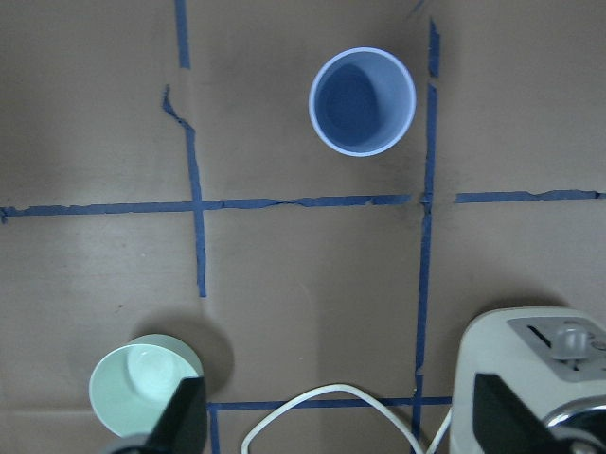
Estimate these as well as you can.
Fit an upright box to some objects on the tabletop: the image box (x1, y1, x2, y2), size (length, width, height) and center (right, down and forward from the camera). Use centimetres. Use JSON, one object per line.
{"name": "light blue cup", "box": [309, 47, 416, 157], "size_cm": [7.8, 7.8, 9.7], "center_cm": [4.6, -10.6, 37.6]}

